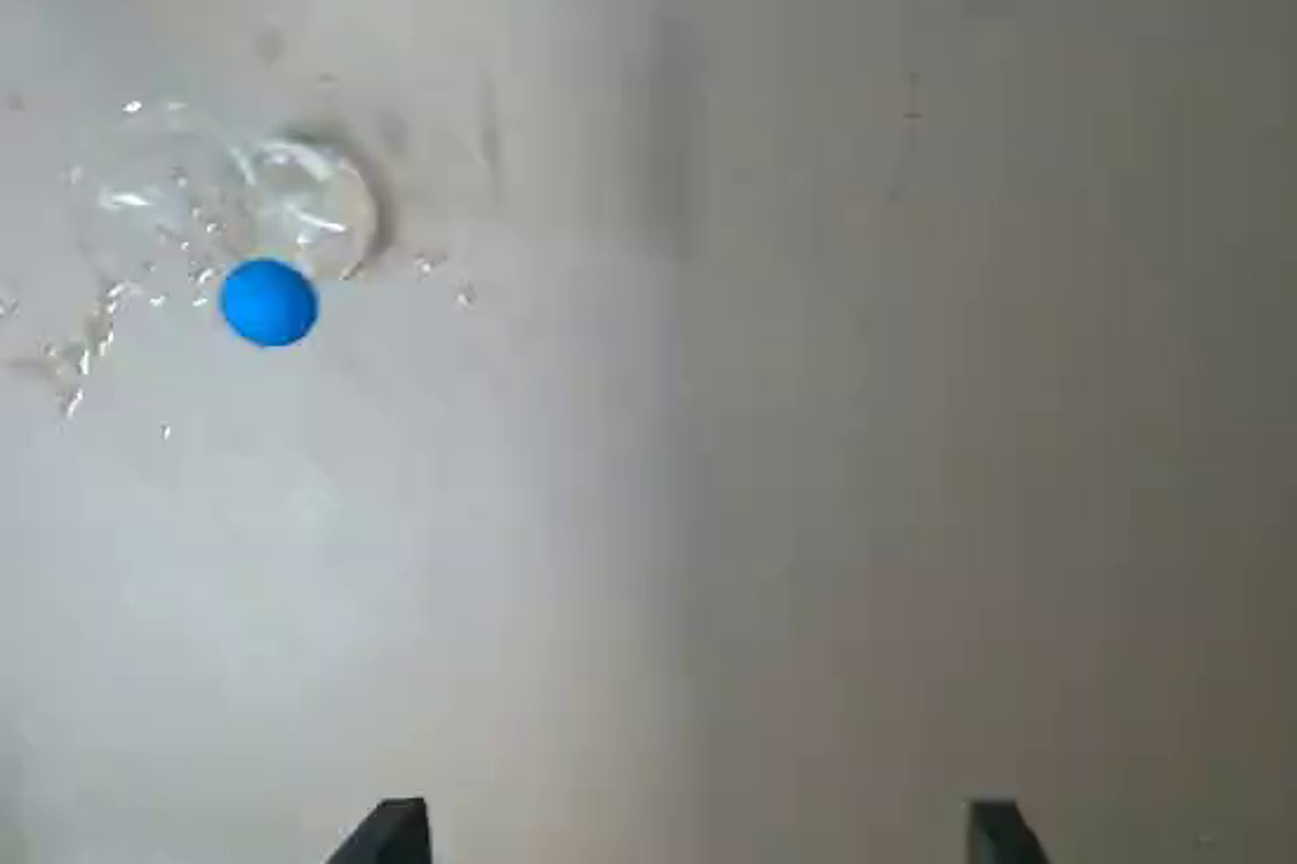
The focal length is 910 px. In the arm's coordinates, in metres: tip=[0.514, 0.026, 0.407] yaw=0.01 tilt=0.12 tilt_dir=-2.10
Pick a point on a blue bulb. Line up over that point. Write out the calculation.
Blue bulb: pixel (269, 300)
Where the gripper would land: (786, 435)
Offset right in the picture: about -0.189 m
Offset up in the picture: about 0.085 m
Picture right, in the arm's axes = (cos(yaw), sin(yaw)) = (cos(0.01), sin(0.01)) = (1.000, 0.010)
Picture up, in the arm's axes = (-sin(yaw), cos(yaw)) = (-0.010, 1.000)
Move = offset right * picture right + offset up * picture up = -0.189 * (1.000, 0.010) + 0.085 * (-0.010, 1.000) = (-0.190, 0.083) m
Goal = tip + move = (0.514, 0.026) + (-0.190, 0.083) = (0.324, 0.109) m
Length of the move = sqrt((-0.190)^2 + 0.083^2) = 0.207 m
Lined up already (within 0.02 m)? 0.207 >= 0.02, so no
